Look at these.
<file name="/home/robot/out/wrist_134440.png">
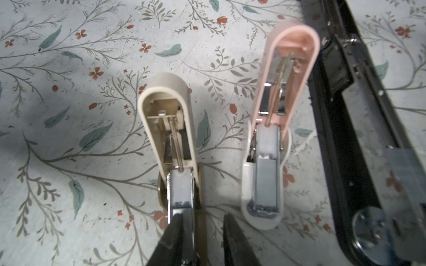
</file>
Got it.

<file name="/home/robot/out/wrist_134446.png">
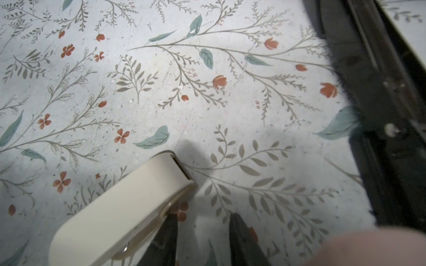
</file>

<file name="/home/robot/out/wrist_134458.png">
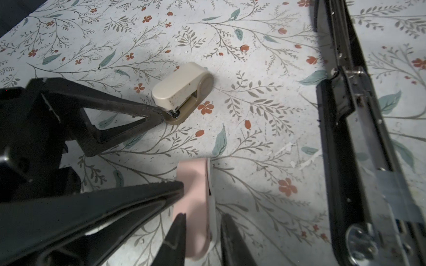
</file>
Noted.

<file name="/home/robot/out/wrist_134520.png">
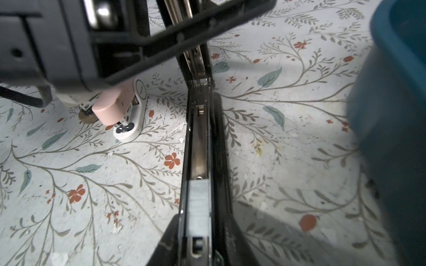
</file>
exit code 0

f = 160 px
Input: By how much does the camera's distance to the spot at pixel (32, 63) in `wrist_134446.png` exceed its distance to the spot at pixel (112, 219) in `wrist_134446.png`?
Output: 0.098 m
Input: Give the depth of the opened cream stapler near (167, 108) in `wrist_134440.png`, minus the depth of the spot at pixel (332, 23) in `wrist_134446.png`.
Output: -0.044 m
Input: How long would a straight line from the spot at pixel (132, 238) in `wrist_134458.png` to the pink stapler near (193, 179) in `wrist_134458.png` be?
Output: 0.077 m
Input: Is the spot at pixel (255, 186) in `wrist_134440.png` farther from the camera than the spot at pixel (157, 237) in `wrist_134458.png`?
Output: No
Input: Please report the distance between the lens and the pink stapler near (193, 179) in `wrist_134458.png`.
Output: 0.119 m
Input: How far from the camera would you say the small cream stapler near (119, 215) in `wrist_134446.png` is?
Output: 0.073 m
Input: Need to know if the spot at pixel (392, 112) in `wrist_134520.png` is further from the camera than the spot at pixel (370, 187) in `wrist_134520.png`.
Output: No
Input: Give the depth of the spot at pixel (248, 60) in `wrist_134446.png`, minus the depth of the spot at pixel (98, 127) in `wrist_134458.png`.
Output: -0.051 m
